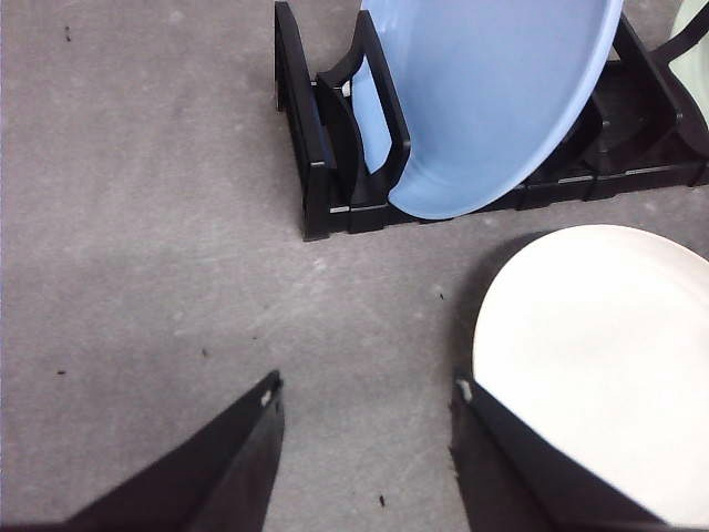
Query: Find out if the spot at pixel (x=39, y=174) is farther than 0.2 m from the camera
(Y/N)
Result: Y
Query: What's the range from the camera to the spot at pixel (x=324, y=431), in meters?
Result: roughly 0.277 m
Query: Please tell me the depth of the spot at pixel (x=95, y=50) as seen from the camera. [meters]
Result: roughly 0.366 m
